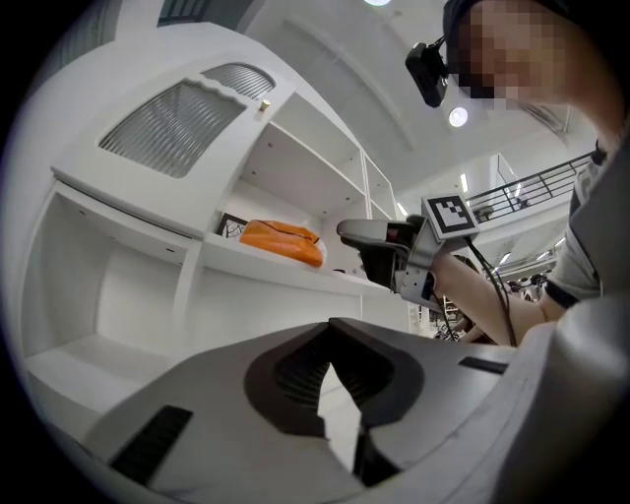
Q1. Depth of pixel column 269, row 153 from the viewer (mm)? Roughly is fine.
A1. 360 mm

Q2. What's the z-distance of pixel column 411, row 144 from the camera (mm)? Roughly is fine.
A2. 3104 mm

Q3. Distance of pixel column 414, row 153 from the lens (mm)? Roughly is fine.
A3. 3288 mm

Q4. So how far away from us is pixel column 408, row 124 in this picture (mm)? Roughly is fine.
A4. 2663 mm

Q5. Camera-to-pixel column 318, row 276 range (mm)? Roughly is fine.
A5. 307 mm

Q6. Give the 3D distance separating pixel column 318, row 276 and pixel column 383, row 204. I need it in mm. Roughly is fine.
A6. 660 mm

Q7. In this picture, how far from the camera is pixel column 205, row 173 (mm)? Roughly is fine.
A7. 162 mm

